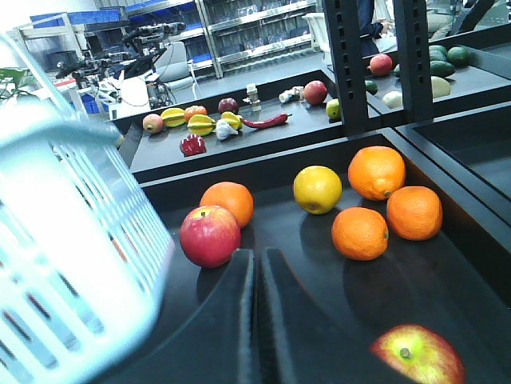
Query: To slide the basket at (x=88, y=247) toward the centre of the photo, which side of it should I push, right or left?
(A) left
(B) right
Result: (A)
Query: To push the black display tray at (x=444, y=283) off the farther of the photo's left and right edges, which side of it do I poke, left or right?
(A) right
(B) left
Result: (A)
